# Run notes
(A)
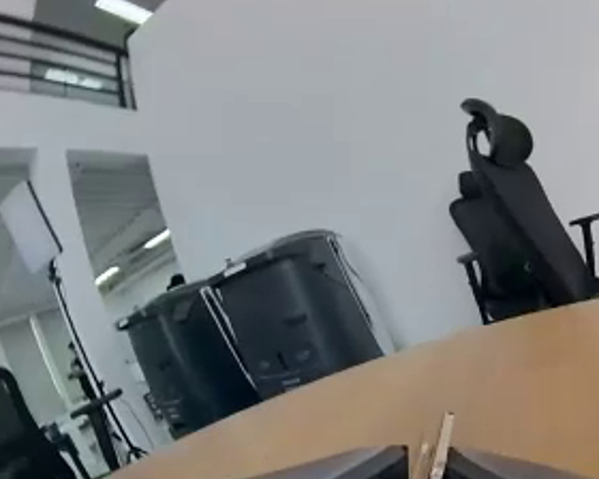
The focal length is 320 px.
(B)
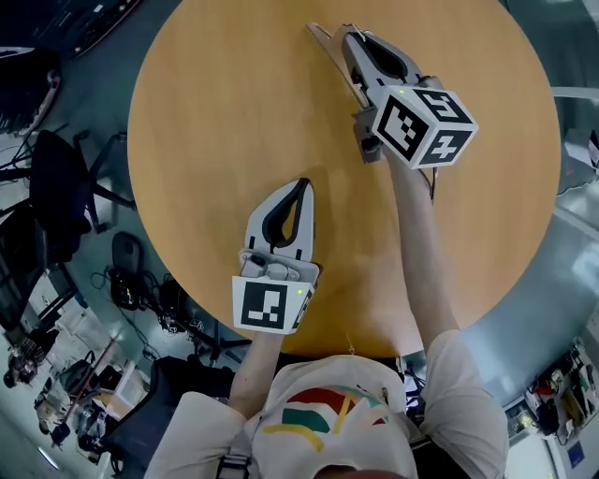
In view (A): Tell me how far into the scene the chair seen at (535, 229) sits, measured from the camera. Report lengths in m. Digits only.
0.59

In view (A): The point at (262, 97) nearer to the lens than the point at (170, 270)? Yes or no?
Yes

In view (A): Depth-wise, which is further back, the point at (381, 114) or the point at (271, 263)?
point at (381, 114)

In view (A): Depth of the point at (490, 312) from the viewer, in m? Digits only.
1.22

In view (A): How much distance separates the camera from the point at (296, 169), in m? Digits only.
2.10

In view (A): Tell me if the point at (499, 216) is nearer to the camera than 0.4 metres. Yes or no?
No

